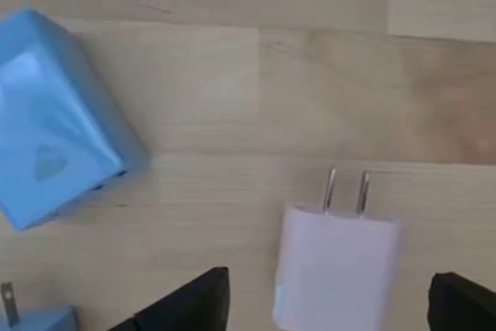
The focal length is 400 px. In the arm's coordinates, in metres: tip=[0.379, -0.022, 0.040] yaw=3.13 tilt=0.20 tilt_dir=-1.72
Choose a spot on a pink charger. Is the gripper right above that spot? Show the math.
Pink charger: pixel (337, 270)
Spot straight below the gripper: (322, 256)
Error right in the image ≈ 0.005 m
Error up in the image ≈ -0.005 m
Image right, in the arm's axes = (cos(yaw), sin(yaw)) = (cos(3.13), sin(3.13)) = (-1.000, 0.012)
Image up, in the arm's axes = (-sin(yaw), cos(yaw)) = (-0.012, -1.000)
Move = error right × image right + error up × image up = 0.005 × (-1.000, 0.012) + (-0.005) × (-0.012, -1.000) = (-0.005, 0.005) m
Goal = tip + move = (0.379, -0.022) + (-0.005, 0.005) = (0.374, -0.017) m
Distance to move = √((-0.005)² + 0.005²) = 0.007 m
Lined up (within 0.02 m)? 0.007 < 0.02, so yes
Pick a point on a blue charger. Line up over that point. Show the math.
Blue charger: pixel (23, 116)
Spot straight below the gripper: (322, 256)
Error right in the image ≈ -0.096 m
Error up in the image ≈ 0.047 m
Image right, in the arm's axes = (cos(yaw), sin(yaw)) = (cos(3.13), sin(3.13)) = (-1.000, 0.012)
Image up, in the arm's axes = (-sin(yaw), cos(yaw)) = (-0.012, -1.000)
Move = error right × image right + error up × image up = -0.096 × (-1.000, 0.012) + 0.047 × (-0.012, -1.000) = (0.095, -0.048) m
Goal = tip + move = (0.379, -0.022) + (0.095, -0.048) = (0.474, -0.070) m
Distance to move = √(0.095² + (-0.048)²) = 0.106 m
Already lined up (within 0.02 m)? 0.106 ≥ 0.02, so no
